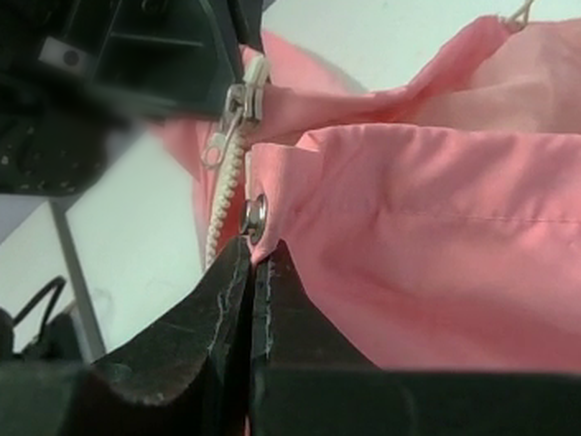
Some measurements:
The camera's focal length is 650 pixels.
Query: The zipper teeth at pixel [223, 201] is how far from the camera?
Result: 17.8cm
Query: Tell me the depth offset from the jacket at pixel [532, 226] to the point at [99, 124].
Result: 16.1cm
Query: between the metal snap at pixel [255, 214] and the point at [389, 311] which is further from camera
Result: The point at [389, 311]
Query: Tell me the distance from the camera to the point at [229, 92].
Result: 17.9cm
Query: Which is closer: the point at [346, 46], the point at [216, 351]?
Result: The point at [216, 351]
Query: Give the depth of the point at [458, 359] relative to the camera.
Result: 17.5cm
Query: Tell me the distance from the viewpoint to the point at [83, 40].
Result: 23.6cm
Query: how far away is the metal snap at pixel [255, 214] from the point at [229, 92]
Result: 5.1cm
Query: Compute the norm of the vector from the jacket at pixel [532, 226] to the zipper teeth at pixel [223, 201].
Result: 8.4cm
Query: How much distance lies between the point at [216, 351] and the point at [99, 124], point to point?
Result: 27.7cm
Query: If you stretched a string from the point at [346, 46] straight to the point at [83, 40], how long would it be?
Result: 40.8cm
